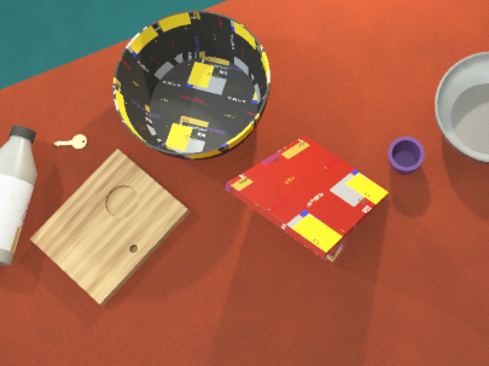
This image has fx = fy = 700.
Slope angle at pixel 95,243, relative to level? 0°
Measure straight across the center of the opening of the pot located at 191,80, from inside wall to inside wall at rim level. 7.4 inches
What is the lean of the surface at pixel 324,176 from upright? 44°
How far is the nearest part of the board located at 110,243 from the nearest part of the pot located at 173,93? 1.4 inches
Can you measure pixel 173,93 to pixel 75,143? 5.7 inches
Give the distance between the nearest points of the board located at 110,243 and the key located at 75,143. 1.6 inches
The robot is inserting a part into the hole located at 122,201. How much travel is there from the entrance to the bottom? 0.2 inches
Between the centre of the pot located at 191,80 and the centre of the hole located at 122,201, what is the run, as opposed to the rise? 6.5 inches
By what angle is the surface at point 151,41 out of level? 77°
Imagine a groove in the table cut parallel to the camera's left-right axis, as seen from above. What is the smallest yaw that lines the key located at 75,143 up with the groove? 11°
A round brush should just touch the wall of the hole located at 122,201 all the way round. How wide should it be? 1.7 inches
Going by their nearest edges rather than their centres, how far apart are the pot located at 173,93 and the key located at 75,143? 3.2 inches
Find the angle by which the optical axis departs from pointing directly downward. 19°
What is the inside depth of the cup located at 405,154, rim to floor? 1.1 inches
